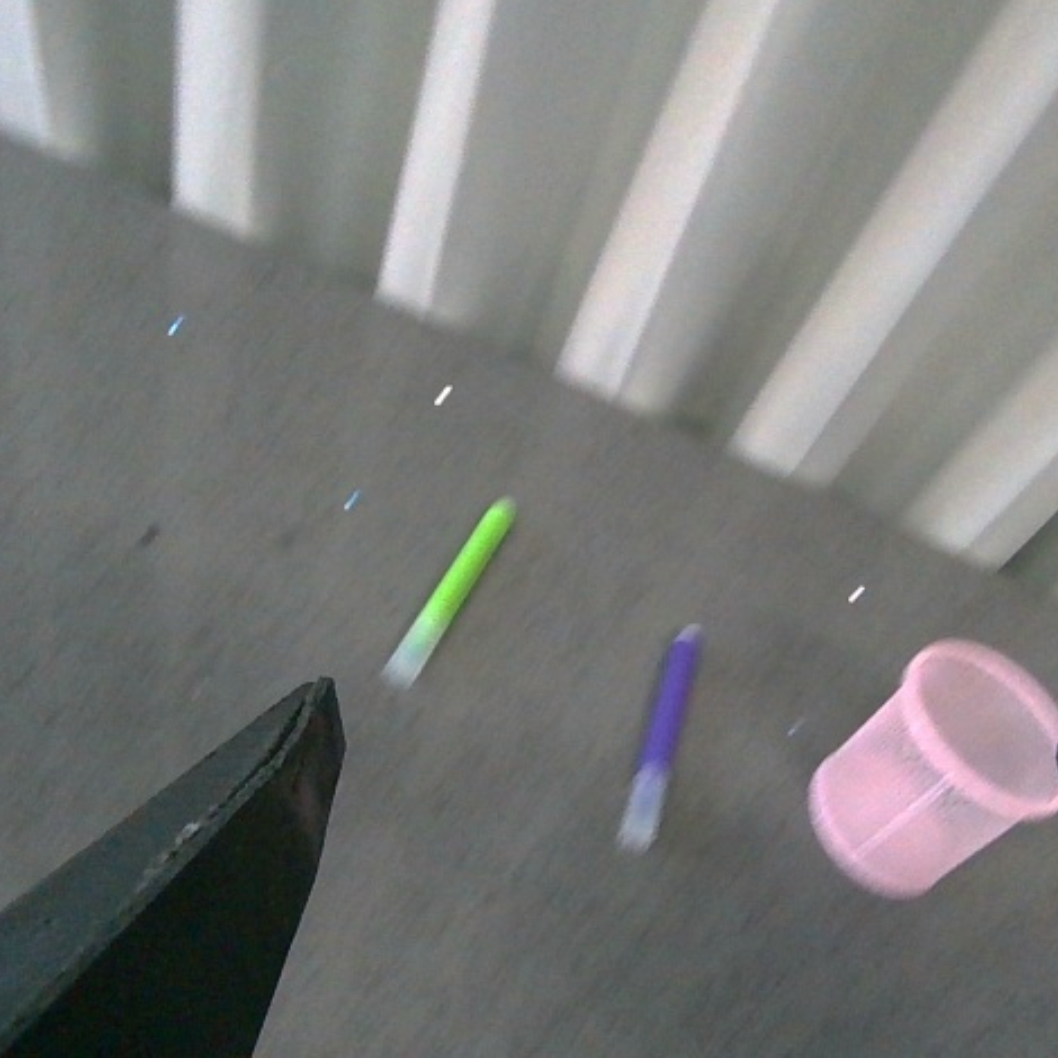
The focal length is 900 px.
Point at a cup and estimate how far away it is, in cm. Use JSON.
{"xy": [946, 766], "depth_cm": 36.8}
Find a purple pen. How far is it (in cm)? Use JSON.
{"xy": [667, 719], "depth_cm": 45.1}
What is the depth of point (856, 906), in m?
0.424
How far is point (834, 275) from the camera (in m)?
0.615
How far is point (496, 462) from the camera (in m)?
0.551
